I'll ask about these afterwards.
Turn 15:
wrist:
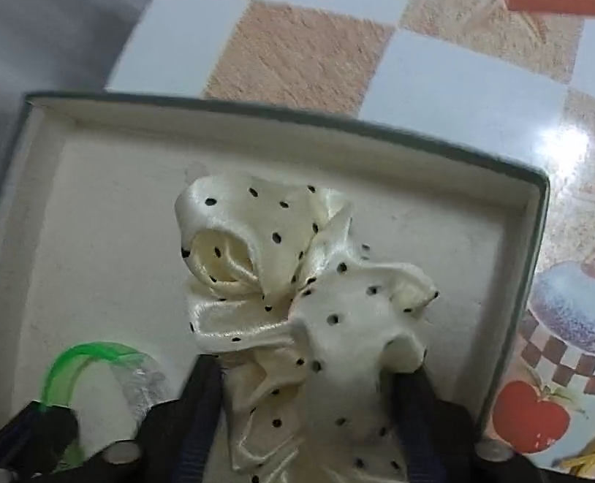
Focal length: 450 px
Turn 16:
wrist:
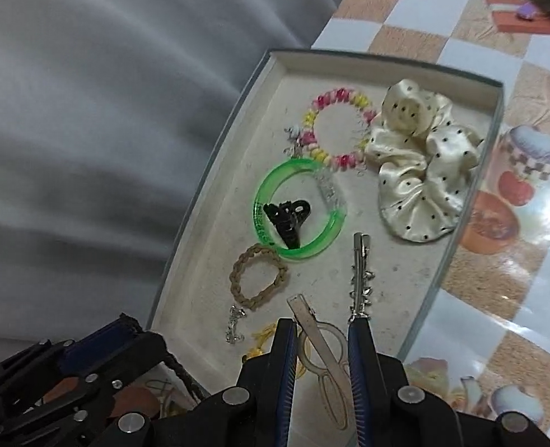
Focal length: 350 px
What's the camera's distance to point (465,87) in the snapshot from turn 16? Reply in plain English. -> Point (465,87) in the snapshot from turn 16 sits 20.0 cm from the camera.
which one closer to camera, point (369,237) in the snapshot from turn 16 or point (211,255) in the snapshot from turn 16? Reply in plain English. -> Between point (369,237) in the snapshot from turn 16 and point (211,255) in the snapshot from turn 16, the one closer to the camera is point (369,237) in the snapshot from turn 16.
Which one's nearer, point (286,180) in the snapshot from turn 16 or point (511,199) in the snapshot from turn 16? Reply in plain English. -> Of point (286,180) in the snapshot from turn 16 and point (511,199) in the snapshot from turn 16, the lower depth value goes to point (511,199) in the snapshot from turn 16.
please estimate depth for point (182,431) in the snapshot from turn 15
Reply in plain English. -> The camera sees point (182,431) in the snapshot from turn 15 at a depth of 8.3 cm.
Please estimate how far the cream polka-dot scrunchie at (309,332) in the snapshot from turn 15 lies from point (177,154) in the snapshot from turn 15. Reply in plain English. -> Straight-line distance, the cream polka-dot scrunchie at (309,332) in the snapshot from turn 15 to point (177,154) in the snapshot from turn 15: 10.4 cm.
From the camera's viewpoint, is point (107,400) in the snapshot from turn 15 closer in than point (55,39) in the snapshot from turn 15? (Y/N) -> Y
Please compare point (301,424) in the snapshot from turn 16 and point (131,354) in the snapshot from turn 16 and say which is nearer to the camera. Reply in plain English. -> Comparing point (301,424) in the snapshot from turn 16 with point (131,354) in the snapshot from turn 16, the nearer to the camera is point (131,354) in the snapshot from turn 16.
